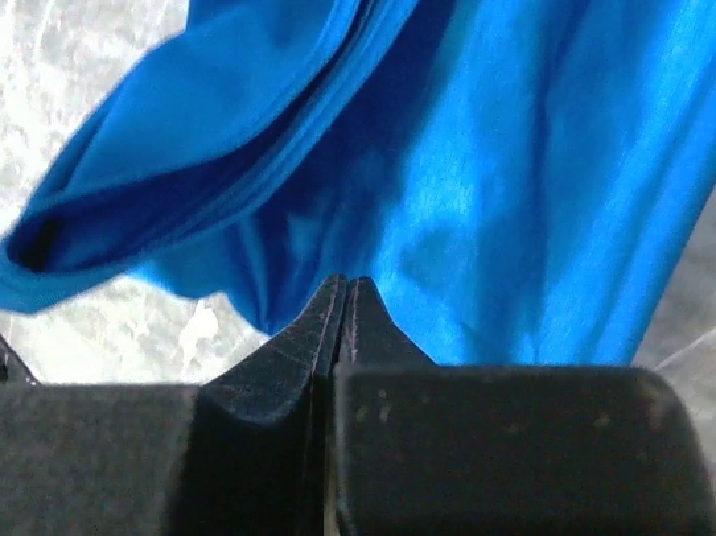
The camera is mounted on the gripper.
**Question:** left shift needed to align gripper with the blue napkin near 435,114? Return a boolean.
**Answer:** false

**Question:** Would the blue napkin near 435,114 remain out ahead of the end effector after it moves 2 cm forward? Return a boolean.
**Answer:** true

